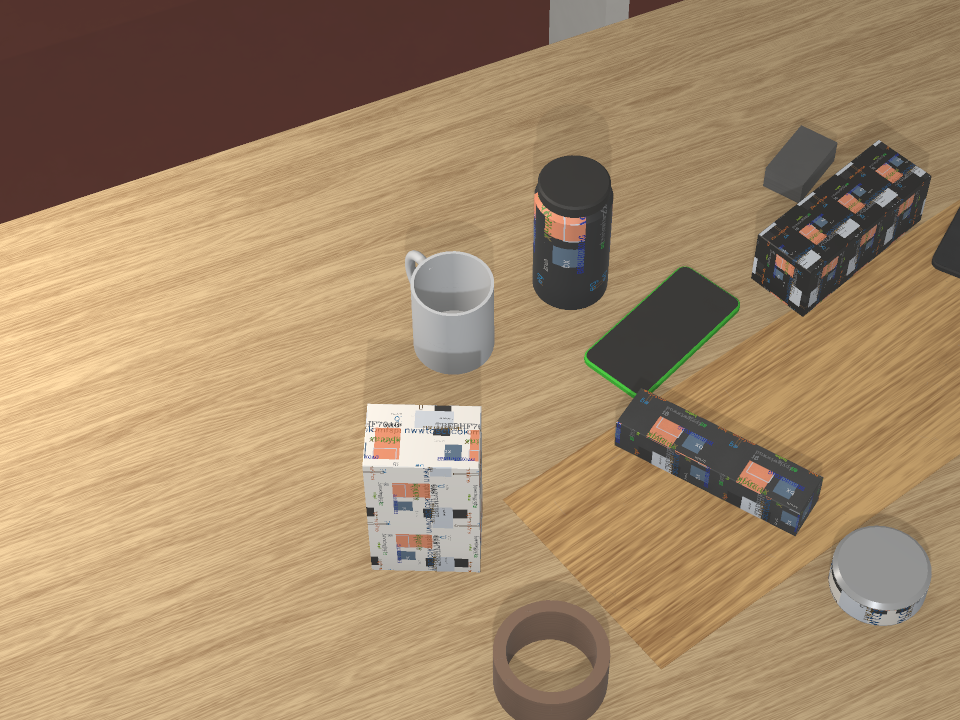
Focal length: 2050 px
[request] dist the spot at pixel (652, 319) to the block located at (800, 164)? A rough figure will do.
[reply] The spot at pixel (652, 319) and the block located at (800, 164) are 24 centimetres apart.
[request] From the jar located at (572, 232), how far is the box located at (840, 227)? A rough figure will do.
[reply] The Euclidean distance from the jar located at (572, 232) to the box located at (840, 227) measures 27 centimetres.
[request] What's the distance to the block located at (800, 164) from the camera position? A rough figure will do.
[reply] From the lens, the block located at (800, 164) is about 206 centimetres away.
[request] What's the camera's distance to the mug located at (451, 293)? A rough figure will do.
[reply] The range from the camera to the mug located at (451, 293) is 196 centimetres.
[request] Need depth of the jar located at (572, 232) from the camera. A rough figure will do.
[reply] The distance from the camera to the jar located at (572, 232) is 188 centimetres.
[request] please estimate depth for the spot at pixel (733, 482)
A rough figure will do.
[reply] From where the picture was taken, the spot at pixel (733, 482) is about 182 centimetres away.
